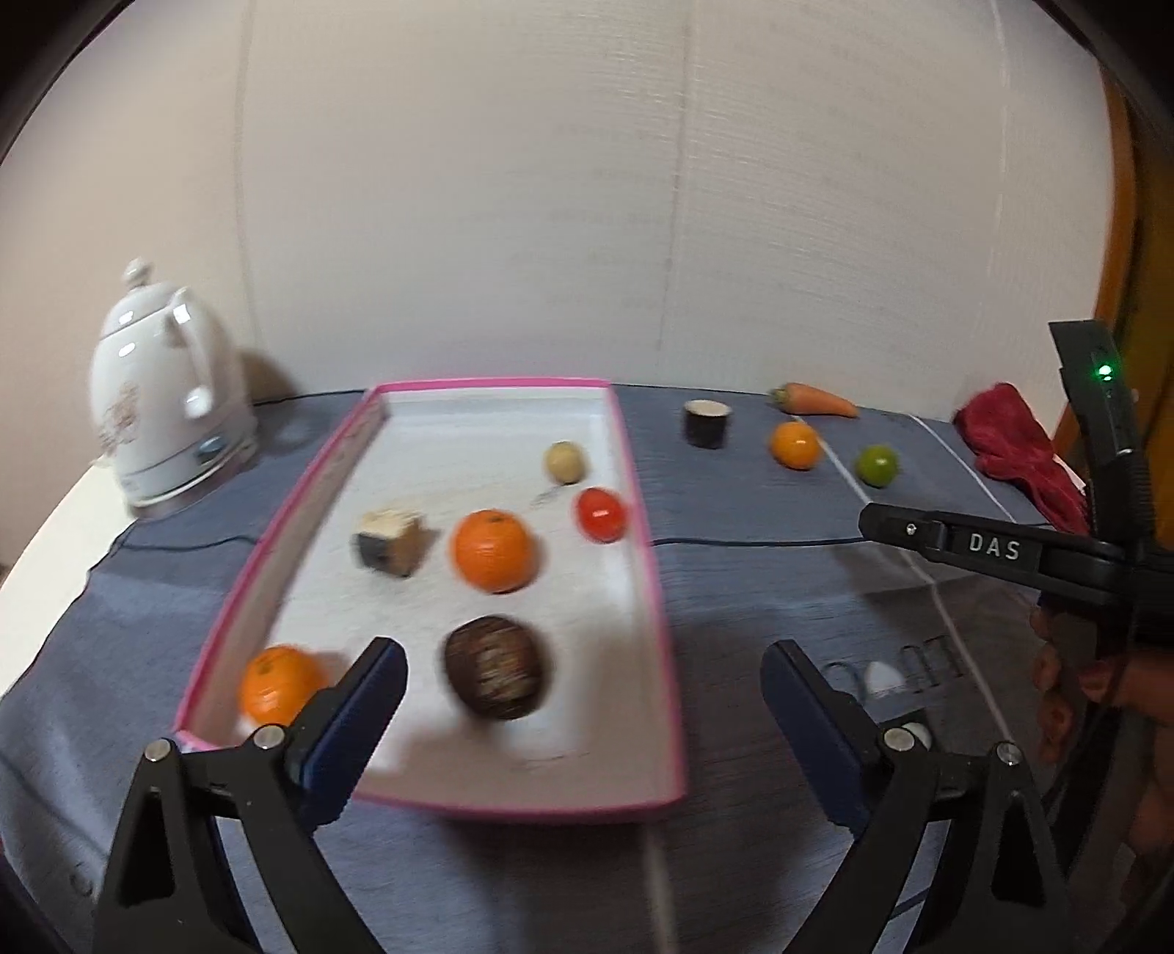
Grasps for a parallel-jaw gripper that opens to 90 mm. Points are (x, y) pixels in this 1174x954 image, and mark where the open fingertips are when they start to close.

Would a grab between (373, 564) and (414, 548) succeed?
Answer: No

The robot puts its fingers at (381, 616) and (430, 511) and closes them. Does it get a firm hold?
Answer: Yes

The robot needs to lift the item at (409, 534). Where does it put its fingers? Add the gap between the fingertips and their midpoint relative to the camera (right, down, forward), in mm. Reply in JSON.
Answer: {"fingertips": [[342, 573], [445, 538]], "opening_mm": 58, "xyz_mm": [-96, 22, 215]}

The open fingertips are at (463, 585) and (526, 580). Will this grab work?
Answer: No

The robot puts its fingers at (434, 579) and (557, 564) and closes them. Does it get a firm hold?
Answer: Yes

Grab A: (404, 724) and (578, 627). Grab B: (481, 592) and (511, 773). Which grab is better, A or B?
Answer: A

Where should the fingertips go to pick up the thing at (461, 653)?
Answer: [[420, 693], [569, 664]]

